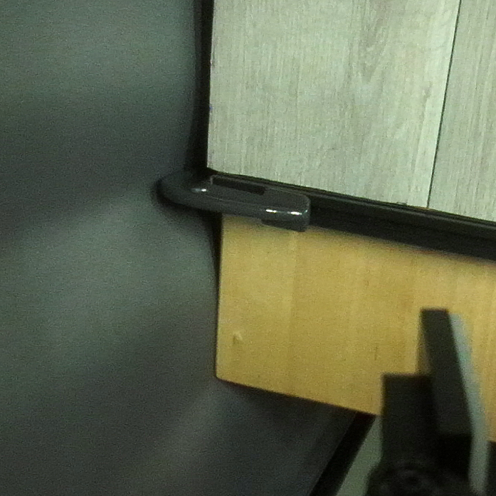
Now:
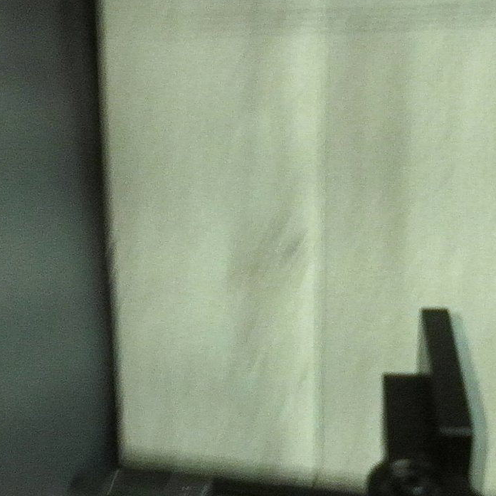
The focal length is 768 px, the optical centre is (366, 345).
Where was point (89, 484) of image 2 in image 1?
[168, 192]
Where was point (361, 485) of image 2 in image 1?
[472, 222]
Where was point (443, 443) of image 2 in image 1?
on the gripper
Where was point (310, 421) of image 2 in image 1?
[427, 145]
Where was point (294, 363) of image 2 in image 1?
[420, 76]
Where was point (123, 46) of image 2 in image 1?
out of view
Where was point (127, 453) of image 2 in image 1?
[210, 168]
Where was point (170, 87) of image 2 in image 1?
out of view
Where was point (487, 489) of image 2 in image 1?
out of view
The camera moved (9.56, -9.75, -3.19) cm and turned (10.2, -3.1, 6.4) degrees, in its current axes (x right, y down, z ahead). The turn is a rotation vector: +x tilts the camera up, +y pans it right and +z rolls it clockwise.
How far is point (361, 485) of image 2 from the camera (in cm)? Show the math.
Match in image 1: (472, 222)
Lens distortion: small
Corrected for the turn = (472, 222) rotated by (-10.2, 3.1, -6.4) degrees = (506, 346)
Shift in x = 506 - 361 = 145 px
Pixels from centre = 506 - 366 = 140 px
Depth = (focal length * move right - pixels from centre * move ahead) / shift = (768 * 9.56 - 140 * (-3.19)) / 145 = (7342.08 - (-446.6)) / 145 = 7788.68 / 145 = 53.7 cm
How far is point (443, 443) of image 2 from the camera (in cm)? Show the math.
Match in image 1: it moves with the camera, so can't triangulate
Depth ~ 11.0 cm
